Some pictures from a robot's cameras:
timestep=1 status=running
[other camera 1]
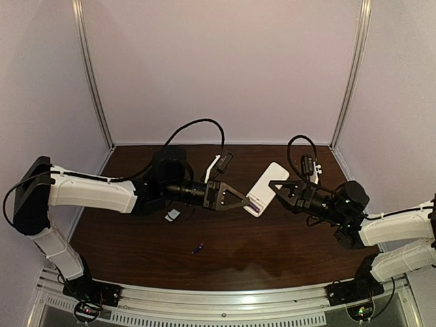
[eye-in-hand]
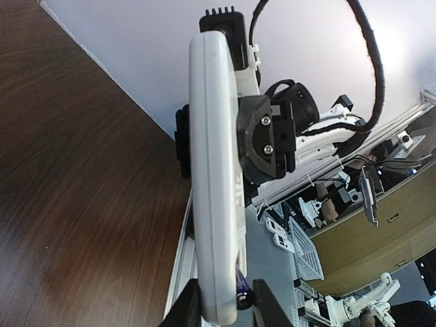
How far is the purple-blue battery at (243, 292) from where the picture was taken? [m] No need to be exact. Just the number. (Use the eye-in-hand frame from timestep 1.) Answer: 0.08
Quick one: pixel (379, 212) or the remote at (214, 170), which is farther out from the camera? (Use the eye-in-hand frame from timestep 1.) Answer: pixel (379, 212)
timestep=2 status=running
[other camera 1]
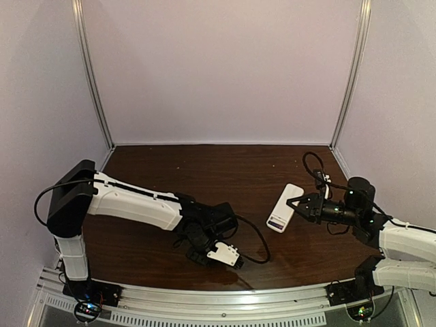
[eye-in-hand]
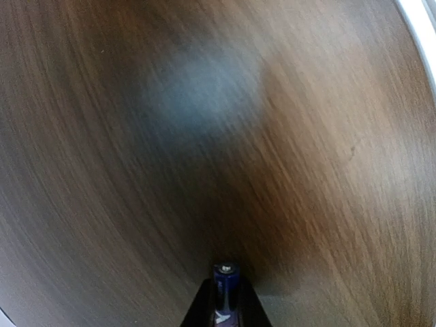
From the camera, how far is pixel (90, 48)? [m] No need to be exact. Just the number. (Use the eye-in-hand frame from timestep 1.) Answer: 0.52
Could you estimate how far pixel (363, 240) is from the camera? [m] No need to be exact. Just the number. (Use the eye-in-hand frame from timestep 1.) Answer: 2.30
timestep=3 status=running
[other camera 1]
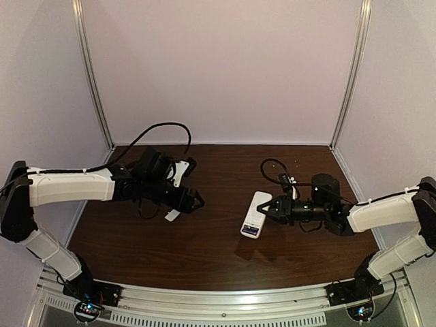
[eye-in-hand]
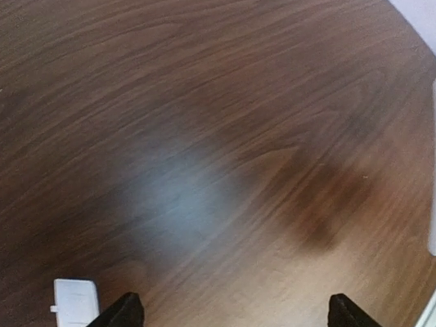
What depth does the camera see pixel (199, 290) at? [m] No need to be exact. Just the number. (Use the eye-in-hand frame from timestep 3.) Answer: 0.21
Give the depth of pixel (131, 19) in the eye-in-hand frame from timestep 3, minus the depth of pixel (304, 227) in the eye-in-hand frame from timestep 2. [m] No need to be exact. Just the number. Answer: 0.19
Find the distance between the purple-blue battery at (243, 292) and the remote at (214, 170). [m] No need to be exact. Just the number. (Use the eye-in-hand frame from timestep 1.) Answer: 0.05
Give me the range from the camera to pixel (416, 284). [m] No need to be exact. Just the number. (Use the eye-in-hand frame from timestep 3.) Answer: 0.25
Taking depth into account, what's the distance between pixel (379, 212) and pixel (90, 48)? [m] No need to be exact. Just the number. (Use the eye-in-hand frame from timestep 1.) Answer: 3.06
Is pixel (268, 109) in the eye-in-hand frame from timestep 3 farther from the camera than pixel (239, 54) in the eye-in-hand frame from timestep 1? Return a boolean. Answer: True
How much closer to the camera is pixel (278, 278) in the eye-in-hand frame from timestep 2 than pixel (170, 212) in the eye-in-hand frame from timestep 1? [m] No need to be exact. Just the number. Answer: 0.35
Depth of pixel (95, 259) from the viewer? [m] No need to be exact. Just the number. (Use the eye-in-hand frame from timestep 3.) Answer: 0.19
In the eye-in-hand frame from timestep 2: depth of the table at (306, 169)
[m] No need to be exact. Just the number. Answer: 0.07
